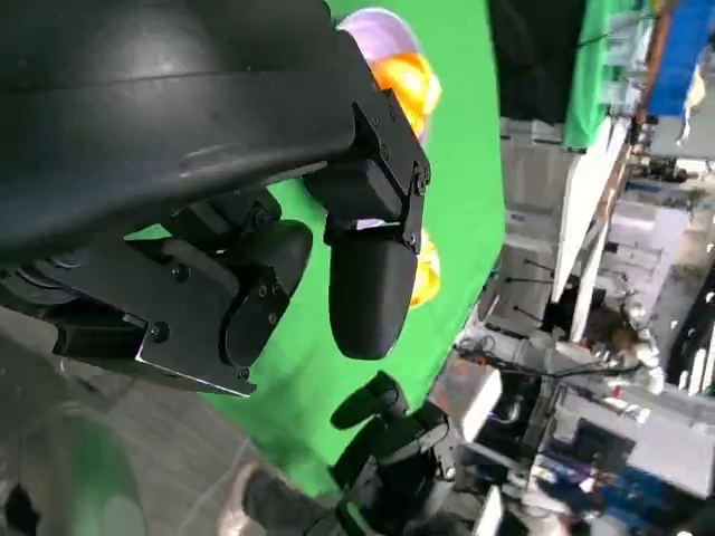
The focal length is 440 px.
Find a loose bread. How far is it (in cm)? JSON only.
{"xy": [425, 280], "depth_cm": 53.6}
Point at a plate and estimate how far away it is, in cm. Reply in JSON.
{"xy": [375, 26], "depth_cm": 39.3}
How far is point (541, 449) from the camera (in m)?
2.020
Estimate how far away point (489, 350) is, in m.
2.060
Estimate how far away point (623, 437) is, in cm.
181.7
